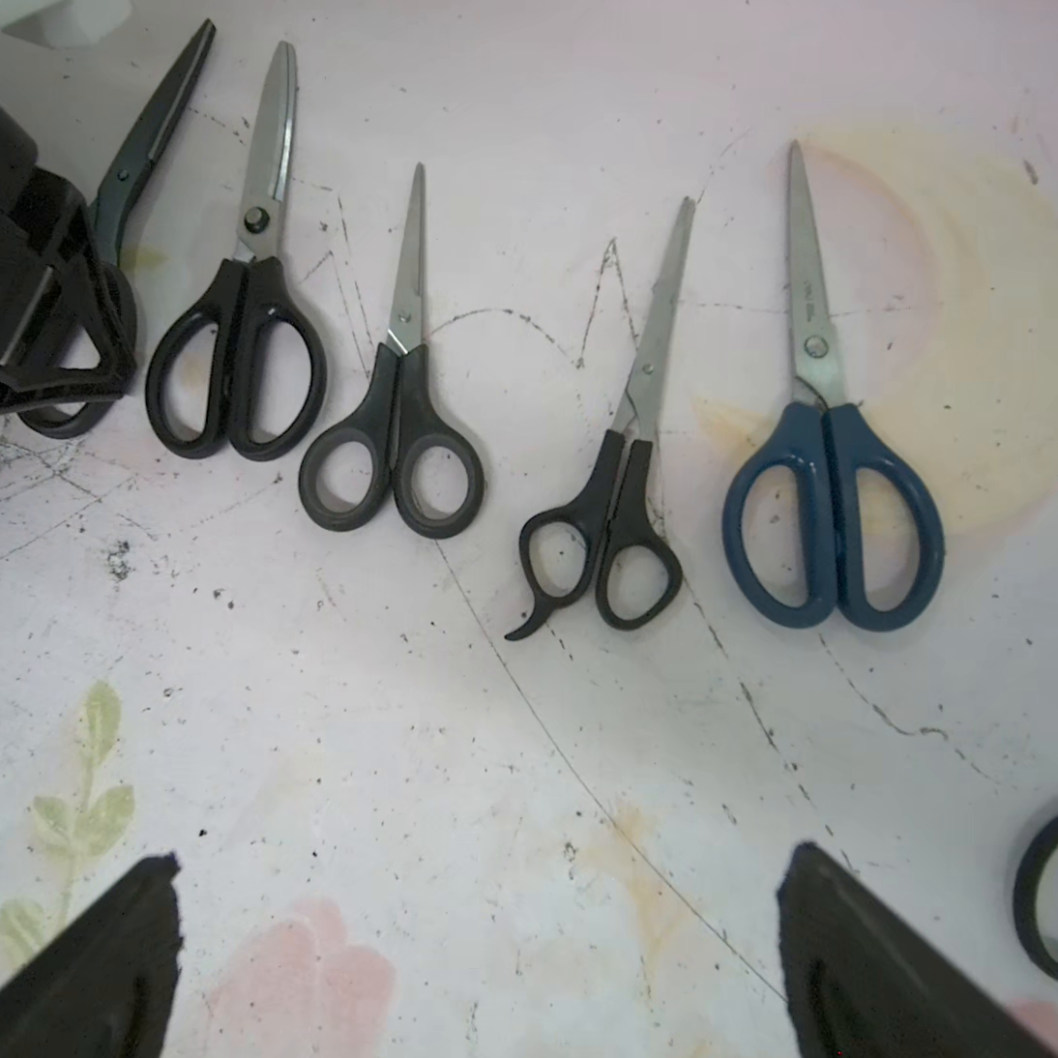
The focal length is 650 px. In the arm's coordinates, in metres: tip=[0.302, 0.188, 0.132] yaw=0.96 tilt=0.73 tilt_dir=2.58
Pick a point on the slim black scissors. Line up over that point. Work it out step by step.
Slim black scissors: pixel (394, 425)
Spot straight below the gripper: (490, 793)
Error right in the picture: about -0.035 m
Error up in the picture: about 0.116 m
Picture right, in the arm's axes = (cos(yaw), sin(yaw)) = (cos(0.96), sin(0.96)) = (0.574, 0.819)
Picture up, in the arm's axes = (-sin(yaw), cos(yaw)) = (-0.819, 0.574)
Move = error right * picture right + error up * picture up = -0.035 * (0.574, 0.819) + 0.116 * (-0.819, 0.574) = (-0.115, 0.038) m
Target = tip + move = (0.302, 0.188) + (-0.115, 0.038) = (0.187, 0.226) m
Distance to move = sqrt((-0.115)^2 + 0.038^2) = 0.121 m
Already lined up (within 0.02 m)? 0.121 >= 0.02, so no
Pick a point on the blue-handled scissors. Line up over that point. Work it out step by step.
Blue-handled scissors: pixel (825, 445)
Spot straight below the gripper: (490, 793)
Error right in the picture: about 0.112 m
Error up in the picture: about 0.105 m
Picture right, in the arm's axes = (cos(yaw), sin(yaw)) = (cos(0.96), sin(0.96)) = (0.574, 0.819)
Picture up, in the arm's axes = (-sin(yaw), cos(yaw)) = (-0.819, 0.574)
Move = error right * picture right + error up * picture up = 0.112 * (0.574, 0.819) + 0.105 * (-0.819, 0.574) = (-0.022, 0.152) m
Target = tip + move = (0.302, 0.188) + (-0.022, 0.152) = (0.280, 0.340) m
Distance to move = sqrt((-0.022)^2 + 0.152^2) = 0.154 m
Already lined up (within 0.02 m)? 0.154 >= 0.02, so no
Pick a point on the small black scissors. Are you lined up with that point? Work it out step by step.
Small black scissors: pixel (245, 300)
Spot straight below the gripper: (490, 793)
Error right in the picture: about -0.093 m
Error up in the picture: about 0.162 m
Picture right, in the arm's axes = (cos(yaw), sin(yaw)) = (cos(0.96), sin(0.96)) = (0.574, 0.819)
Picture up, in the arm's axes = (-sin(yaw), cos(yaw)) = (-0.819, 0.574)
Move = error right * picture right + error up * picture up = -0.093 * (0.574, 0.819) + 0.162 * (-0.819, 0.574) = (-0.186, 0.017) m
Target = tip + move = (0.302, 0.188) + (-0.186, 0.017) = (0.116, 0.205) m
Distance to move = sqrt((-0.186)^2 + 0.017^2) = 0.187 m
Lined up (within 0.02 m)? 0.187 >= 0.02, so no
